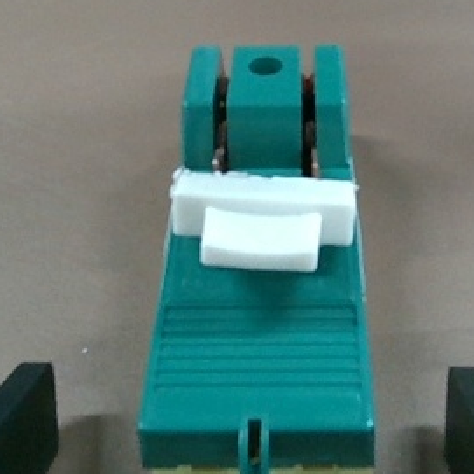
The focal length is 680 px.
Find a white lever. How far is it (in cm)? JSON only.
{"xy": [256, 224], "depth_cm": 14.9}
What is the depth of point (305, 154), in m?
0.176
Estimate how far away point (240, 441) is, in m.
0.125
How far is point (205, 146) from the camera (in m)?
0.171
